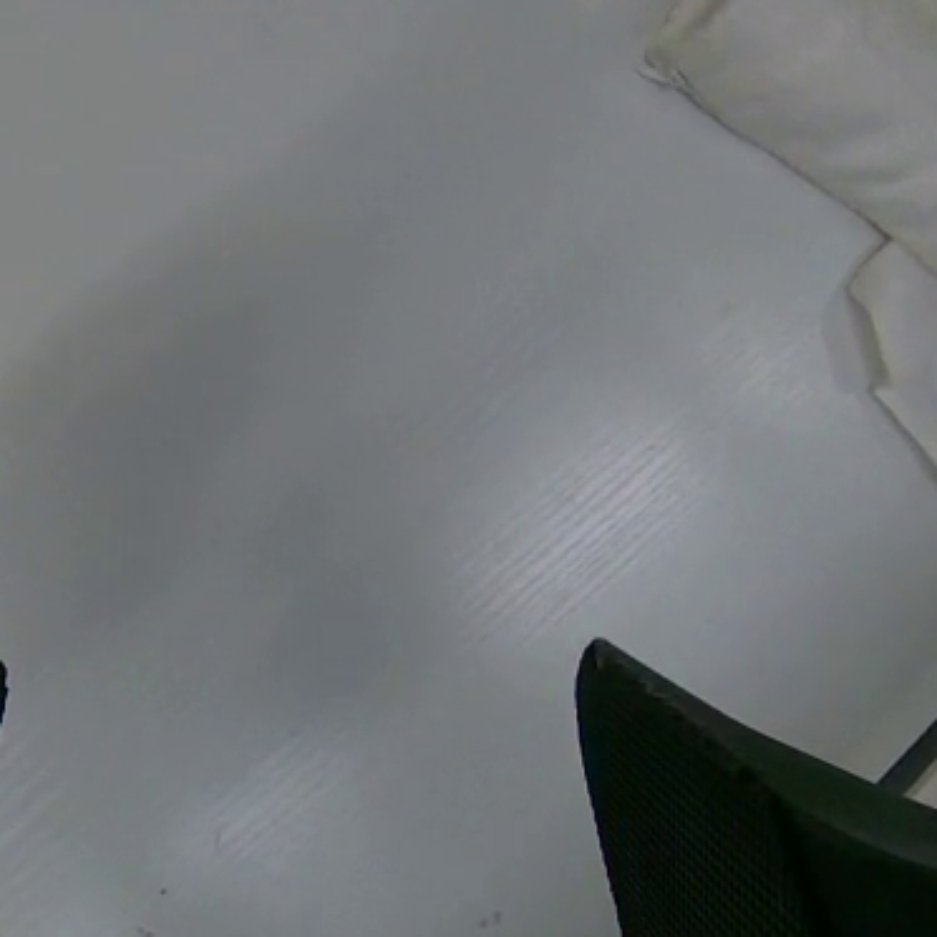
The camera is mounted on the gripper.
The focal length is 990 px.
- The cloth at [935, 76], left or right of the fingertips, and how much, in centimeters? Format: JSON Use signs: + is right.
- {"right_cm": 23.1}
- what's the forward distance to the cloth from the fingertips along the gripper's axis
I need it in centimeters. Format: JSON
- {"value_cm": 28.5}
